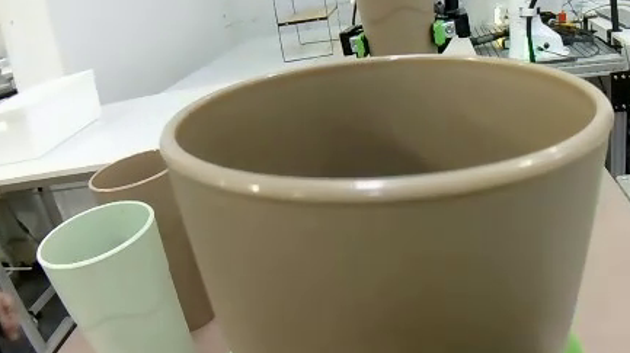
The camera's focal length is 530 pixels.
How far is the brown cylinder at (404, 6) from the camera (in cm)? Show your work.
Physical size ≈ 7.4 cm
Edge pixels: (358, 10), (432, 5)
Apparent size = √((432 - 358)² + (10 - 5)²) = 74 px
Depth = focal length · physical size / apparent size = 530 · 7.4 / 74 = 53.0 cm
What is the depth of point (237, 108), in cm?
11.6
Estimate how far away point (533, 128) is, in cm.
11.3
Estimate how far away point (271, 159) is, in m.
0.12
